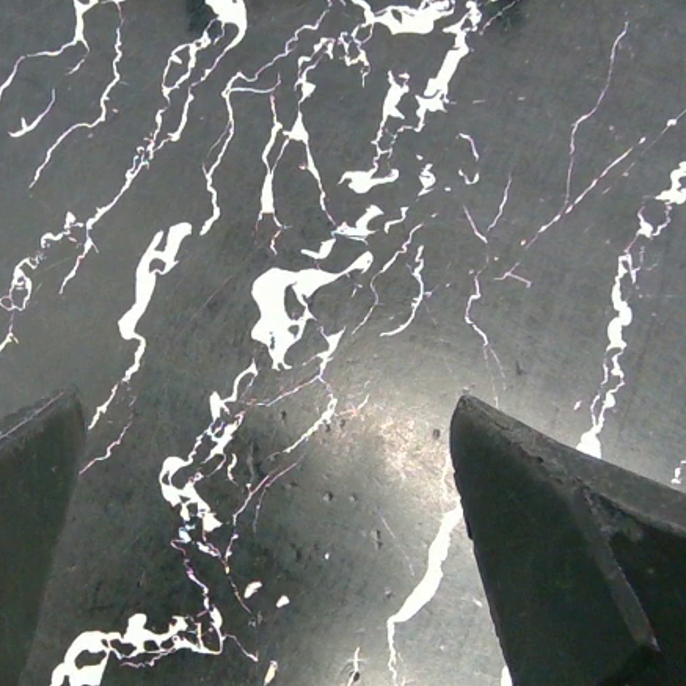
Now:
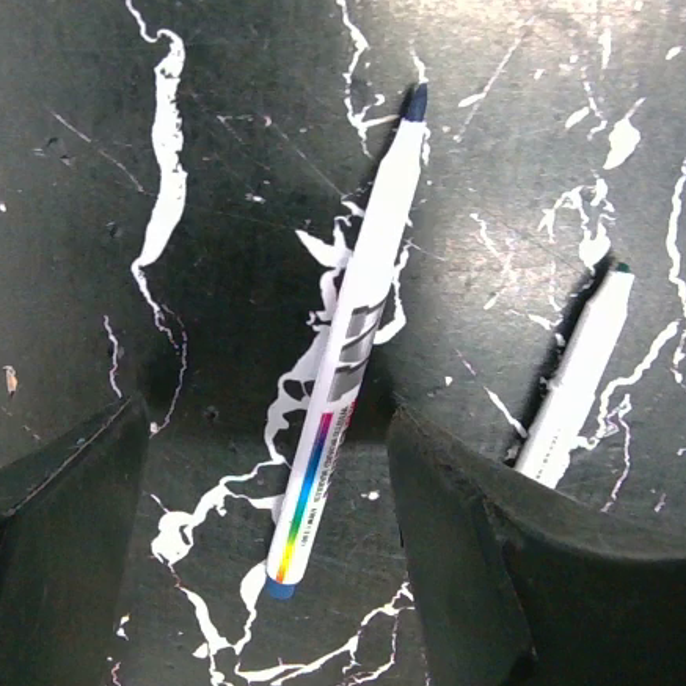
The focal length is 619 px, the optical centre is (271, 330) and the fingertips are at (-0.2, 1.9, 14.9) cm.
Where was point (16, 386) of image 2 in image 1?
[271, 680]
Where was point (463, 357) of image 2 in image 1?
out of view
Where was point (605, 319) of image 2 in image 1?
out of view
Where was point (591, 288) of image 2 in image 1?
out of view
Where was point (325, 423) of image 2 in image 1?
out of view
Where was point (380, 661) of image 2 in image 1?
out of view
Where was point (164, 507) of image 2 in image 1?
out of view
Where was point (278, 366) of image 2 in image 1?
out of view
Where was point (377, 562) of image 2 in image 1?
out of view
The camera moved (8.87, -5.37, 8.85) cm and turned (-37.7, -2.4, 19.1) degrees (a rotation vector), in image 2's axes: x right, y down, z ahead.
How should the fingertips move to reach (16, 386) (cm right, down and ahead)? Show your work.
In image 1: (271, 680)
Lens distortion: small
With the camera's turn undone = (271, 680) rotated by (37.7, 2.4, -19.1) degrees = (333, 227)
Shift in x = 333 - 16 = 317 px
Pixels from centre = 333 - 271 = 62 px
Depth = (focal length * move right - pixels from centre * move ahead) / shift = (619 * 8.87 - 62 * 8.85) / 317 = (5490.53 - 548.7) / 317 = 4941.83 / 317 = 15.6 cm
Right of the camera = (x - centre x) * depth / focal length = (16 - 271) * 15.6 / 619 = -6.4 cm
Down from the camera = (y - centre y) * depth / focal length = (386 - 330) * 15.6 / 619 = 1.4 cm
Offset = (right, down, depth) - fingertips = (-6.4, 1.4, 15.6) - (-0.2, 1.9, 14.9) = (-6.2, -0.5, 0.7) cm
Between the fingers? no
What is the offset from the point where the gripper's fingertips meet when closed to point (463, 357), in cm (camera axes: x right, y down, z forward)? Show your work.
In image 1: out of view, so can't triangulate
Estimated depth: about 14.5 cm
Right of the camera = (x - centre x) * depth / focal length = (463 - 271) * 14.5 / 619 = 4.5 cm
Down from the camera = (y - centre y) * depth / focal length = (357 - 330) * 14.5 / 619 = 0.6 cm
Offset = (right, down, depth) - fingertips = (4.5, 0.6, 14.5) - (-0.2, 1.9, 14.9) = (4.7, -1.3, -0.4) cm
Between the fingers? maybe
